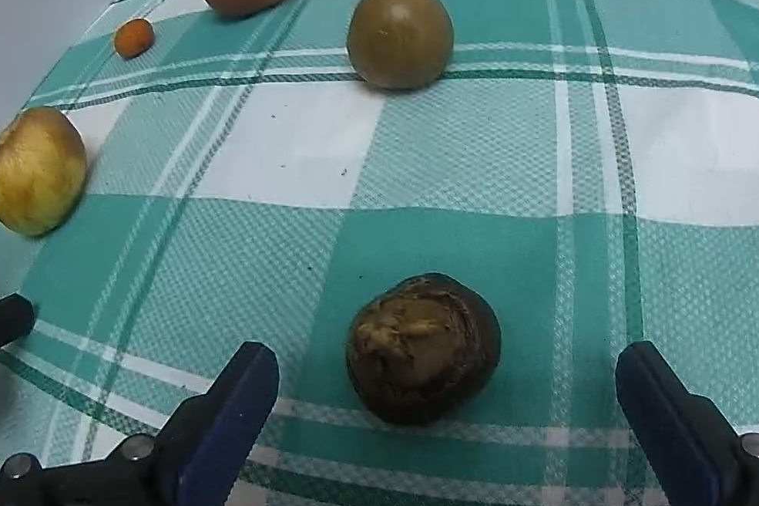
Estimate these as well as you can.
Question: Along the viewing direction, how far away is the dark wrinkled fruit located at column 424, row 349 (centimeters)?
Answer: 11.0

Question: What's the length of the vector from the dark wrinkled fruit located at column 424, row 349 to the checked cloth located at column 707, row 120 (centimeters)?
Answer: 15.5

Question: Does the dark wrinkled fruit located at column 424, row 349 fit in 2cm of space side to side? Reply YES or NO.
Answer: NO

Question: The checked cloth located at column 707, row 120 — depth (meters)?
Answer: 0.179

